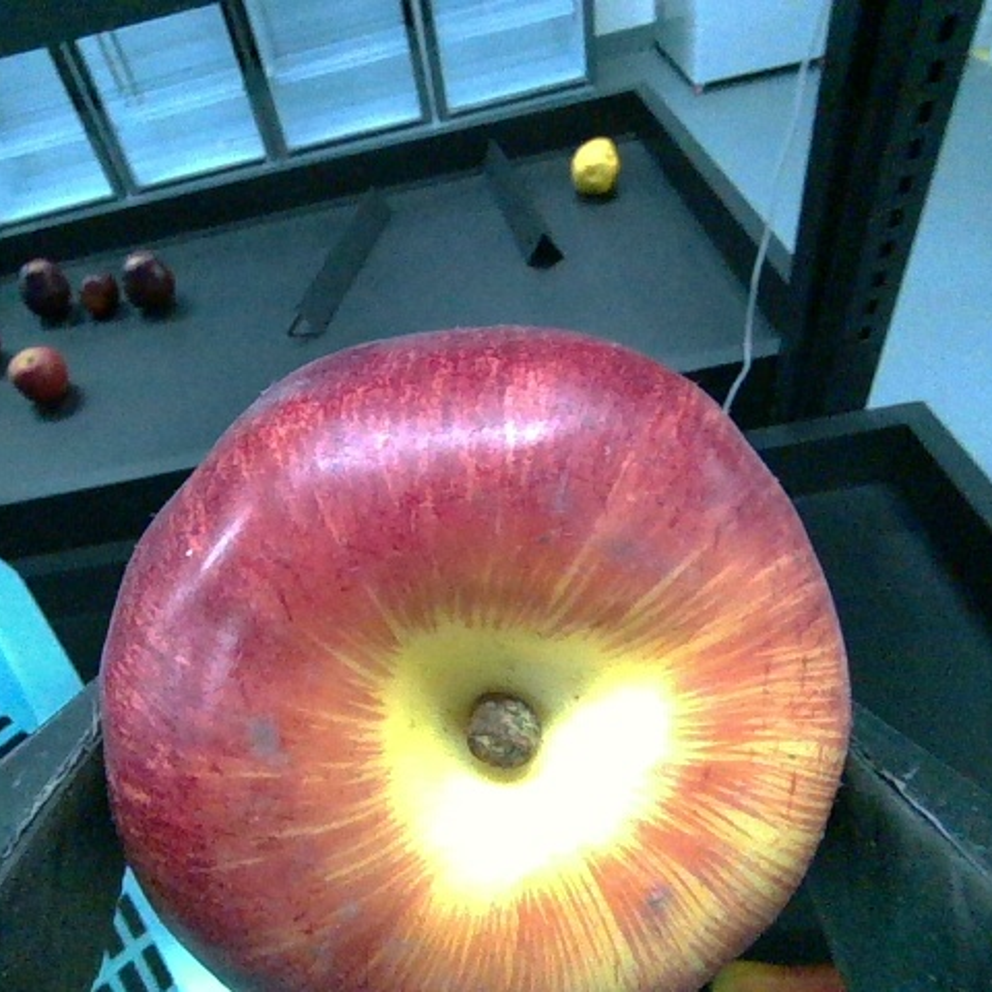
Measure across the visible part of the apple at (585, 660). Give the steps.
Real span ≈ 6.6 cm
Edge pixels: (104, 660), (846, 660)
Span in the image = 846 - 104 = 742 px
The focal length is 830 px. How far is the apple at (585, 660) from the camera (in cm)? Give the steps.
Distance from the camera = focal length · real span / span in the image = 830 · 6.6 / 742 = 7.4 cm
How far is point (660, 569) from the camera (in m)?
0.067
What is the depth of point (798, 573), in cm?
7.2
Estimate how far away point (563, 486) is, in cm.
6.6
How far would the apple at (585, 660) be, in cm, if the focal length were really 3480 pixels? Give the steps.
Distance from the camera = focal length · real span / span in the image = 3480 · 6.6 / 742 = 31.0 cm
